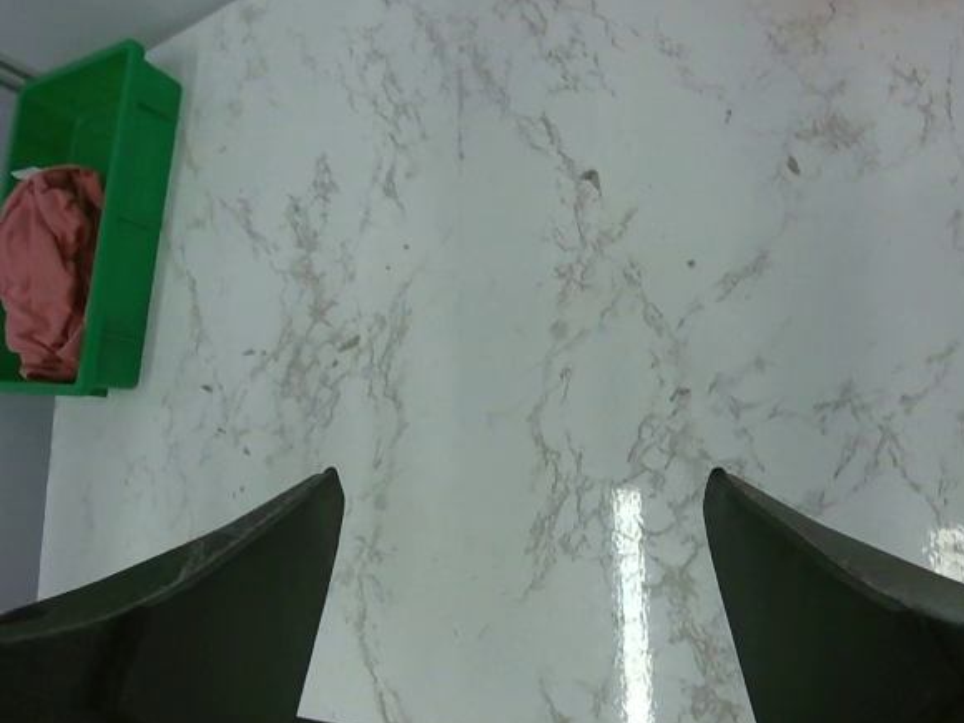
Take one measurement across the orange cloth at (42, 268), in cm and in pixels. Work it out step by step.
Physical size ≈ 22.9 cm
Endpoints: (26, 378), (57, 167)
Apparent size = √((57 − 26)² + (378 − 167)²) = 213 px
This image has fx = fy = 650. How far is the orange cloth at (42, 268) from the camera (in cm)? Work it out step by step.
Depth = focal length × physical size ÷ apparent size = 650 × 22.9 ÷ 213 = 69.9 cm
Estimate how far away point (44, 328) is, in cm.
68.5
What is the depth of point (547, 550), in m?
0.429
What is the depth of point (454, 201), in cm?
50.5
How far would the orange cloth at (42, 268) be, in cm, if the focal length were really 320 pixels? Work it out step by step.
Depth = focal length × physical size ÷ apparent size = 320 × 22.9 ÷ 213 = 34.4 cm
